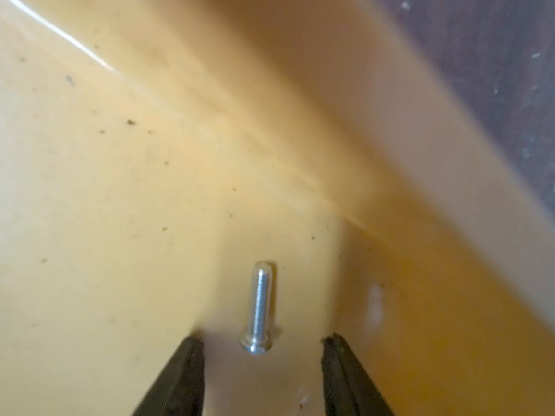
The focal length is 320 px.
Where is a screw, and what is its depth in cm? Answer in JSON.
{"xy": [256, 336], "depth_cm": 9.8}
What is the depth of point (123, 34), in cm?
7.3
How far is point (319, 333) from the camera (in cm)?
10.3
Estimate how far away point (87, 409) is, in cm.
9.3
